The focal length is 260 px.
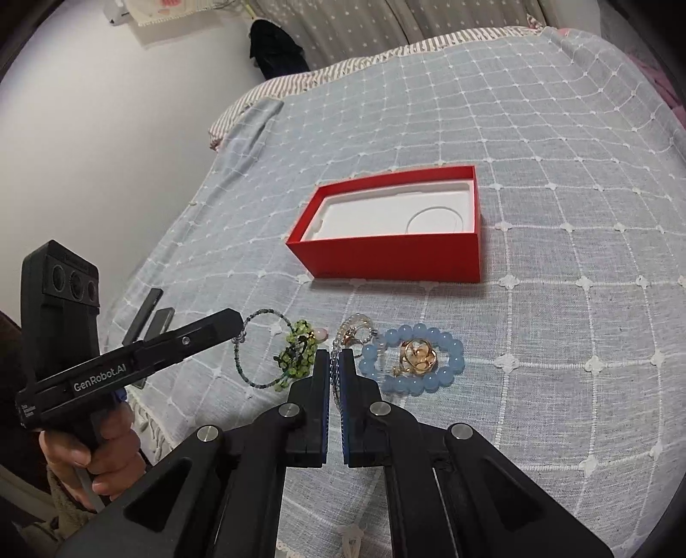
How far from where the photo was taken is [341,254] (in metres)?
0.238

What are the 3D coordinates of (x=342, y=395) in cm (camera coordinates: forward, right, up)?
(8.6, 0.2, -3.6)

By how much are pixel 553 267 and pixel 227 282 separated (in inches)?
15.80

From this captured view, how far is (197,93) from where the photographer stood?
1.429 m

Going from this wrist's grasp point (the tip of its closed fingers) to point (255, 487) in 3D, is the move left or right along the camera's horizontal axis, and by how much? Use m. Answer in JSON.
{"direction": "left", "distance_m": 0.020}

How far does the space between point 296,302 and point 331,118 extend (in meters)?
0.682

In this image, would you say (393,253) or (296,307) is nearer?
(393,253)

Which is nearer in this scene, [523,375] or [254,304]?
[523,375]

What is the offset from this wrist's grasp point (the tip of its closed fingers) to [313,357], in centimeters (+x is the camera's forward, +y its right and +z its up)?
(8.7, -2.0, -2.1)

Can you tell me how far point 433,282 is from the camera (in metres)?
0.219

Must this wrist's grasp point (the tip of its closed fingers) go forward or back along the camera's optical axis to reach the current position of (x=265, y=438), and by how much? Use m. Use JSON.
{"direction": "back", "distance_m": 0.065}

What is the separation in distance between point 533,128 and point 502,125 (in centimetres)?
6.0

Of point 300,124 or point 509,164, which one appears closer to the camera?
point 509,164

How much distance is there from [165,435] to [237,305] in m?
0.198

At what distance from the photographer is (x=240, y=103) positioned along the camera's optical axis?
883 millimetres

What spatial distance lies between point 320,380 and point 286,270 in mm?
240

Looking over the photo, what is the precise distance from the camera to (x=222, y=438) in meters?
0.062

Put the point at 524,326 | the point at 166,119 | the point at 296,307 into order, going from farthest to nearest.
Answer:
the point at 166,119
the point at 296,307
the point at 524,326

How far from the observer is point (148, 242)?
1.389m

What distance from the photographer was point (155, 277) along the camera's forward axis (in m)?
0.578

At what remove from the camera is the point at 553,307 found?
14.6 centimetres

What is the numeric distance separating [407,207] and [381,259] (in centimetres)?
6.1

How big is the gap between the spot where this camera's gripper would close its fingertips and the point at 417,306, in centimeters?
10.9

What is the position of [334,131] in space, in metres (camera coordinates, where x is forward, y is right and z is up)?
(0.627, -0.004, 0.430)

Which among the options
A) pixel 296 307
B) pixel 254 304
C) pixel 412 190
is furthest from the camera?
pixel 254 304

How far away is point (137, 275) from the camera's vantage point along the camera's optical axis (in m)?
0.630

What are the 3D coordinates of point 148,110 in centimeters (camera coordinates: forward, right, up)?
(115.5, -130.0, 124.2)
